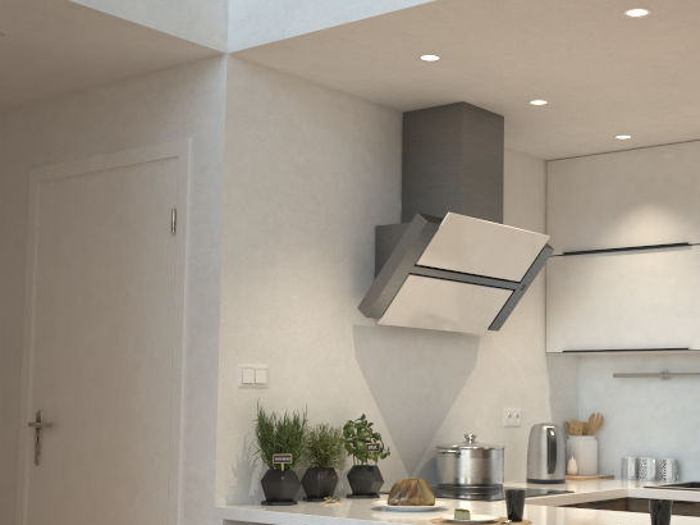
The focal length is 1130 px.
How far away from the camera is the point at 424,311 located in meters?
4.55

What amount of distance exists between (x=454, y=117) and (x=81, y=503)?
2066mm

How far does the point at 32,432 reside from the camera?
4557 millimetres

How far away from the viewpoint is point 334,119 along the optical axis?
4.41 metres

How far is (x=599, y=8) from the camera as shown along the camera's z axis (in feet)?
11.2

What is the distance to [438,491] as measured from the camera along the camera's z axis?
445 cm

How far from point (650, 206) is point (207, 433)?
2400mm

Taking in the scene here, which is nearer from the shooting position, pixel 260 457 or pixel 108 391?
pixel 260 457

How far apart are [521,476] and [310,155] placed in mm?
1922

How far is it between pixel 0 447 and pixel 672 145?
318cm

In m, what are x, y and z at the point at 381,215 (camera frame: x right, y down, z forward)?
(0.13, -0.19, 4.58)

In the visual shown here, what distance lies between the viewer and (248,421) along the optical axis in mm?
3969

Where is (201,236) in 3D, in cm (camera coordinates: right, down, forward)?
(-51, -9, 401)

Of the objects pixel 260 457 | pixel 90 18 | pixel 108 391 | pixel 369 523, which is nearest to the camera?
pixel 369 523

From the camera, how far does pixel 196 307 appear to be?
3.99m

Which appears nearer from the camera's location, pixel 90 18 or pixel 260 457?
pixel 90 18

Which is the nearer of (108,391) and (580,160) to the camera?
(108,391)

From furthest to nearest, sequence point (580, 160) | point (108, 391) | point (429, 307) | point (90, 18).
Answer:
point (580, 160)
point (429, 307)
point (108, 391)
point (90, 18)

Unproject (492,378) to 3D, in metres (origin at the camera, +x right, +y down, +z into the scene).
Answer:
(0.64, 0.52, 5.09)

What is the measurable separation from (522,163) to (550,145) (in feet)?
0.69

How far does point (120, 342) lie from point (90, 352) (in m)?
0.18

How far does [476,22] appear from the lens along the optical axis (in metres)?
3.59

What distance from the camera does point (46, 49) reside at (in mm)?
4053
